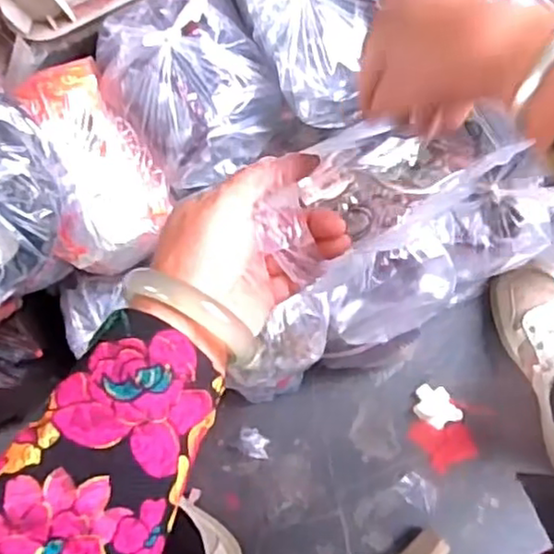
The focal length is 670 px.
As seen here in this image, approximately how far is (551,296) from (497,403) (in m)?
0.137

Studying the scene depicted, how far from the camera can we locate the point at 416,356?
29.84 inches

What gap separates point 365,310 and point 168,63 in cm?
27.8

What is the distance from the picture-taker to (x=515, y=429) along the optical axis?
0.756 metres

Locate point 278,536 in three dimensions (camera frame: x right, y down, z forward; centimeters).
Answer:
(0.1, 29.0, 75.9)

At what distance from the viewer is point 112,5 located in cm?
60.0

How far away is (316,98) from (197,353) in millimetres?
316

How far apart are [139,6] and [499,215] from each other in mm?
367

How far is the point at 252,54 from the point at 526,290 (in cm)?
37.7

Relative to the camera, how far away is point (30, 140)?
541mm

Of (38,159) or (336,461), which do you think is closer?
(38,159)

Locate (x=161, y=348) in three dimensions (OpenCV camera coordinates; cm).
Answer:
(-5.3, 3.2, 30.3)

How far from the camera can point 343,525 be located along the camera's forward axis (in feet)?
2.462

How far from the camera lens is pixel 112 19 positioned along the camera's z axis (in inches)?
23.38

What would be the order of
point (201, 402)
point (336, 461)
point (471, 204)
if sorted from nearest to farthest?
point (201, 402), point (471, 204), point (336, 461)

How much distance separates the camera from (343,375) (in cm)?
75.6

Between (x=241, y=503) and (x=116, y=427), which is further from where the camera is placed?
(x=241, y=503)

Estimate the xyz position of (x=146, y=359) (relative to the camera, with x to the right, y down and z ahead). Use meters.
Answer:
(-0.059, 0.037, 0.300)

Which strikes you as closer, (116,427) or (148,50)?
(116,427)

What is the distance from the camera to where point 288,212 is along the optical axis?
37.9 cm

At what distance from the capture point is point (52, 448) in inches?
11.33

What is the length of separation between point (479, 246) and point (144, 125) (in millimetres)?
321

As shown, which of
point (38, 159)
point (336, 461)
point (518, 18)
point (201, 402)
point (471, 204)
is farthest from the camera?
point (336, 461)
